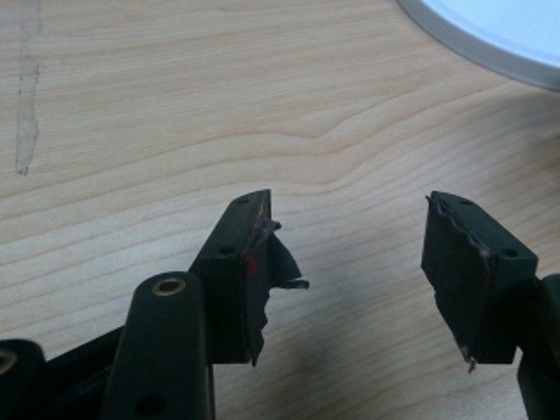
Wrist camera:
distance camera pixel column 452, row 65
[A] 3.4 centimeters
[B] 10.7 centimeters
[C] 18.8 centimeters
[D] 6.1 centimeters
[C] 18.8 centimeters
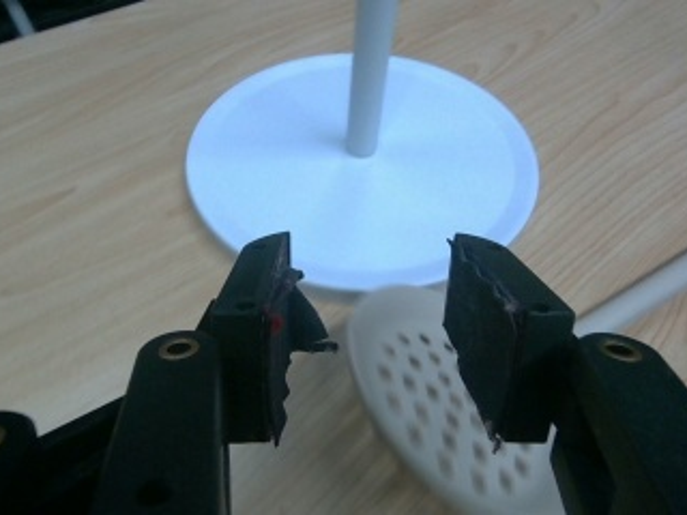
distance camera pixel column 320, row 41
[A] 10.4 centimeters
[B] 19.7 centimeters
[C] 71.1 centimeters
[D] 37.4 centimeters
[D] 37.4 centimeters
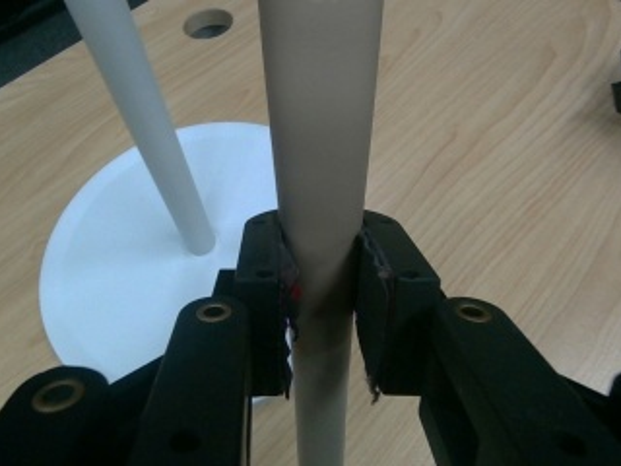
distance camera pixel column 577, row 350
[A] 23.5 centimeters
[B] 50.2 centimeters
[A] 23.5 centimeters
